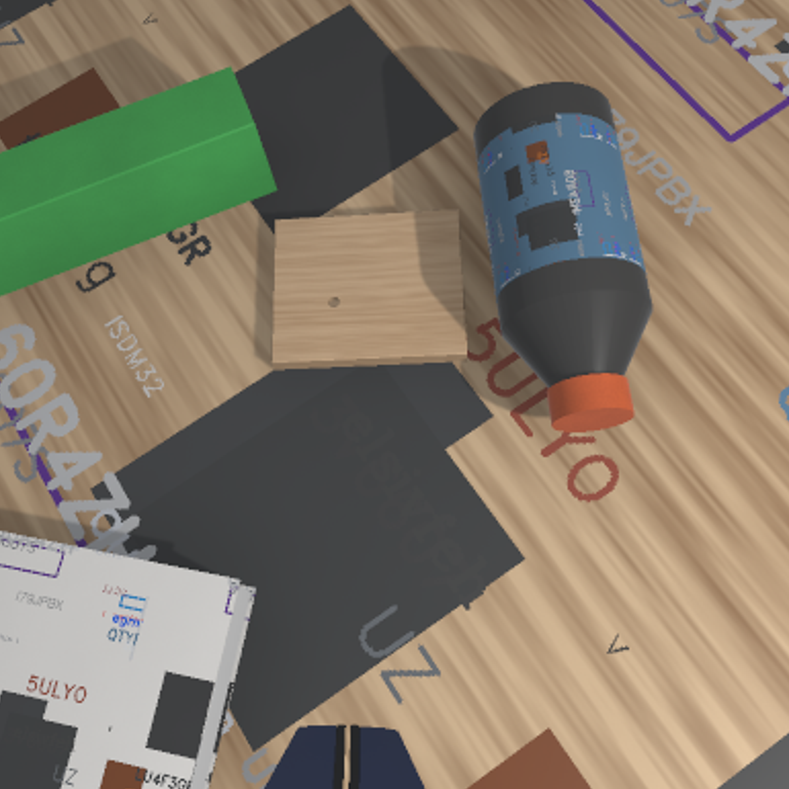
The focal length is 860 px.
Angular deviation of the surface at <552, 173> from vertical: 81°
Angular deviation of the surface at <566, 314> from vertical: 54°
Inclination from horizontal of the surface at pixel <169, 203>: 90°
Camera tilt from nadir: 19°
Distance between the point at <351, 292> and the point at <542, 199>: 90 millimeters
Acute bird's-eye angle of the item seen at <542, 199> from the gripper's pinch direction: 84°
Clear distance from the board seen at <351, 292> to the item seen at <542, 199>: 14 millimeters
